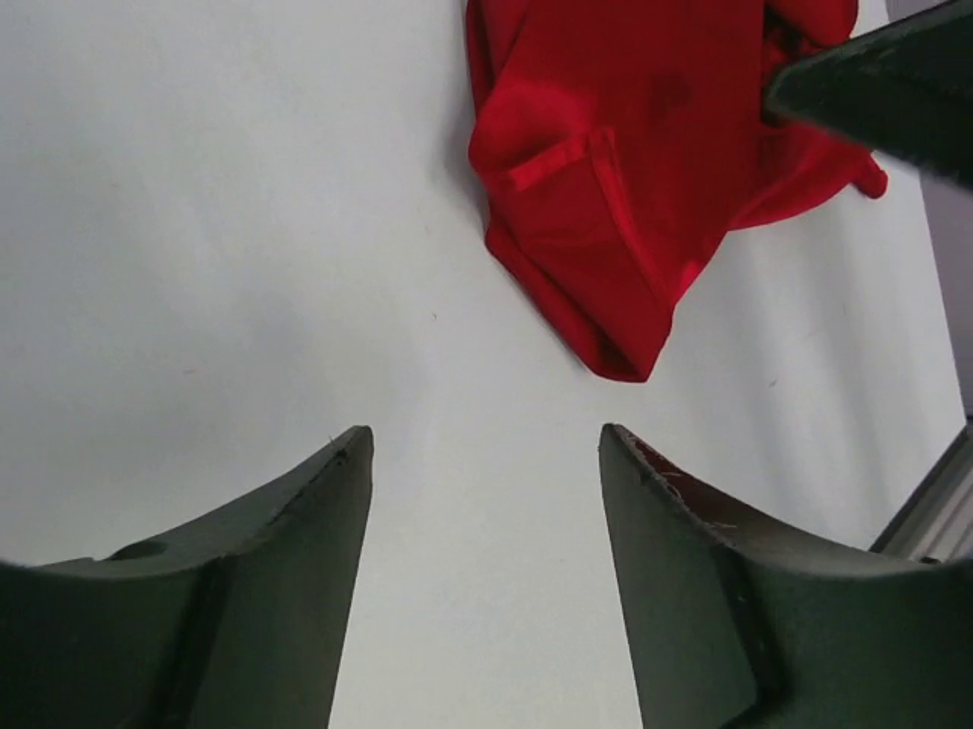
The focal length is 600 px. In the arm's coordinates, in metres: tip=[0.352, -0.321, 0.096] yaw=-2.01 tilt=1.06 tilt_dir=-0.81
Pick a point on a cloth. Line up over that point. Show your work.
Cloth: pixel (627, 145)
Spot straight below the gripper: (364, 430)
Offset right in the image ≈ 0.106 m
Offset up in the image ≈ 0.122 m
Image right, in the arm's axes = (cos(yaw), sin(yaw)) = (cos(-2.01), sin(-2.01)) = (-0.425, -0.905)
Image up, in the arm's axes = (-sin(yaw), cos(yaw)) = (0.905, -0.425)
Move = offset right × image right + offset up × image up = 0.106 × (-0.425, -0.905) + 0.122 × (0.905, -0.425) = (0.065, -0.148) m
Target = tip + move = (0.352, -0.321) + (0.065, -0.148) = (0.417, -0.469) m
Distance to move = √(0.065² + (-0.148)²) = 0.162 m
Already lined up (within 0.02 m)? 0.162 ≥ 0.02, so no
